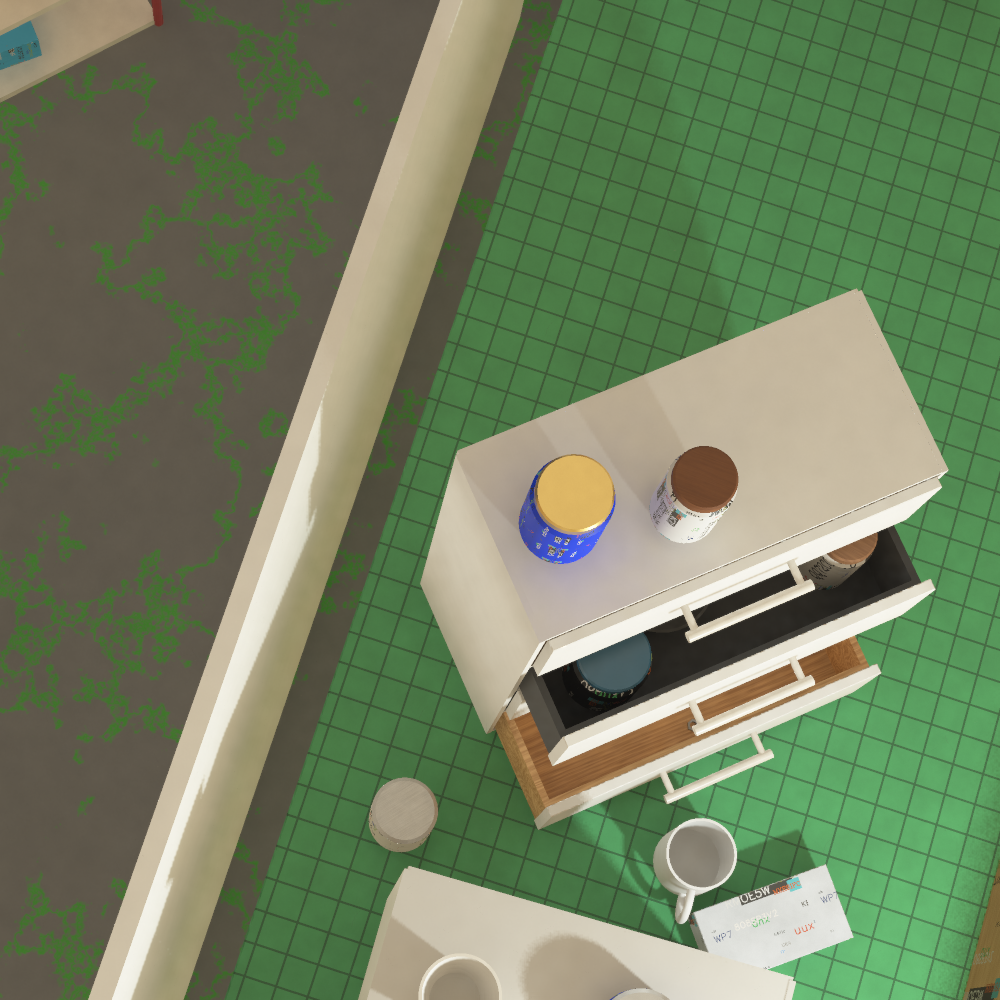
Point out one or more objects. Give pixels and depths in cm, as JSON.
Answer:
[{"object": "jar", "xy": [609, 674], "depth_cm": 249.0}]

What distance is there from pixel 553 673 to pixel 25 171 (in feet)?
5.037

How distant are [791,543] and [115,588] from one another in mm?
1514

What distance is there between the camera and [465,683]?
2902 mm

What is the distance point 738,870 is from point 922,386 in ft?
2.097

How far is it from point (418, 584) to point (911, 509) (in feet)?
2.313

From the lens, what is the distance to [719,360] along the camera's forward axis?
2.382 metres

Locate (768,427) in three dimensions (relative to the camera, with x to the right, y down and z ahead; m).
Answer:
(0.256, -0.069, 2.371)

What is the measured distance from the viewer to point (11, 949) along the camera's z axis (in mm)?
3484

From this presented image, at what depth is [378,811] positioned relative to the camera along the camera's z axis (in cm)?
276.3

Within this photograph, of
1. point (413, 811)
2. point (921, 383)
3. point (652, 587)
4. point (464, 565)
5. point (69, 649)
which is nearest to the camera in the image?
point (652, 587)

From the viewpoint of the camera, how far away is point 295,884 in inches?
112.03

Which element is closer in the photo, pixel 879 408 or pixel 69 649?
pixel 879 408

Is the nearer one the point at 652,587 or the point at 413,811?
the point at 652,587

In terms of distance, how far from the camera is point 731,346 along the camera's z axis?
7.828ft

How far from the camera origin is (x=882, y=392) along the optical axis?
7.836ft

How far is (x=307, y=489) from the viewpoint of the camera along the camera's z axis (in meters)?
2.578

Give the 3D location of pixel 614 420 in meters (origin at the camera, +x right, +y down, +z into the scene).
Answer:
(0.109, -0.076, 2.359)
